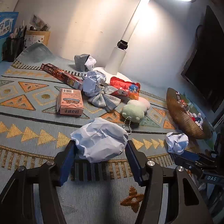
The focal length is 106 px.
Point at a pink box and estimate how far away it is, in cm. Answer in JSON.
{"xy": [70, 101], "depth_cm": 17.9}
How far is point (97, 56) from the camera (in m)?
0.390
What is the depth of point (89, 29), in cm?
30.5
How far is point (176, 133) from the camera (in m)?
0.274
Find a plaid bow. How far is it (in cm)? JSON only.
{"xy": [103, 98], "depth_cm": 23.1}
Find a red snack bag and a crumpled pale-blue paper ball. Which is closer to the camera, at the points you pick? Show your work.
Red snack bag: at (125, 88), depth ≈ 26.6 cm
Crumpled pale-blue paper ball: at (100, 138), depth ≈ 11.4 cm
Comparison: 11.4 < 26.6
Closer to the camera: crumpled pale-blue paper ball
